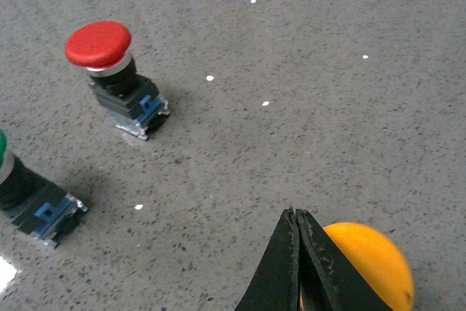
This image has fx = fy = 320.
For a two-finger grasp, how wide is the red-capped push-button? Report lengths in millimeters.
=> 36 mm
How far does the red-capped push-button lie from the point of view of this shot? Report lengths in millimeters.
=> 181 mm
